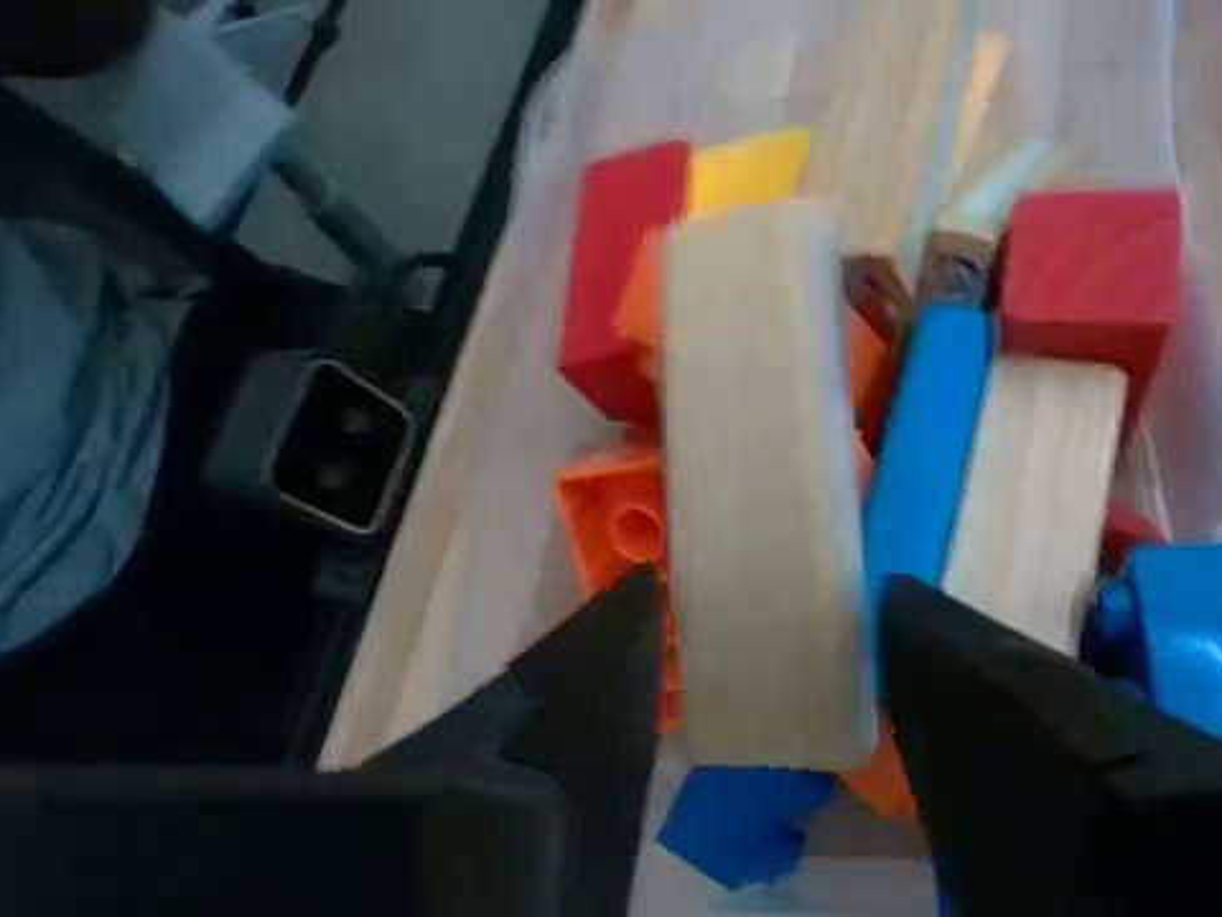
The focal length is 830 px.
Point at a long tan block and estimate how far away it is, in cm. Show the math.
Position in the image: (749, 485)
Edges: (743, 208), (781, 767)
Size in pixels = √((781 − 743)² + (767 − 208)²) = 560 px
Real size ≈ 7.6 cm
Distance from the camera = focal length × real size ÷ size in pixels = 830 × 7.6 ÷ 560 = 11.3 cm
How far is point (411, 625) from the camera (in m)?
0.254
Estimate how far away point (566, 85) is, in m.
0.332
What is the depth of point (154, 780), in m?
0.035
